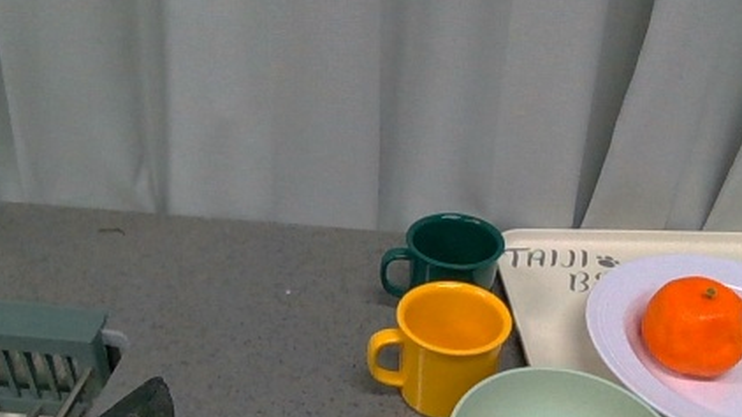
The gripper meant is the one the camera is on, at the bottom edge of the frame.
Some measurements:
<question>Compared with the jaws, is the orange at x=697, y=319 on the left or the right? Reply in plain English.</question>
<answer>With respect to the fingers, the orange at x=697, y=319 is located on the right.</answer>
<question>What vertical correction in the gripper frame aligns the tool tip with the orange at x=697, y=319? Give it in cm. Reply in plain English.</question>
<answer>The gripper's vertical error to the orange at x=697, y=319, expressed in its own frame, is 20.6 centimetres down.</answer>
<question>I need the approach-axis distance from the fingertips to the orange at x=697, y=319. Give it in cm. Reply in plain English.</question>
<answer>Along where the gripper points, the separation between its tips and the orange at x=697, y=319 is 33.2 centimetres.</answer>
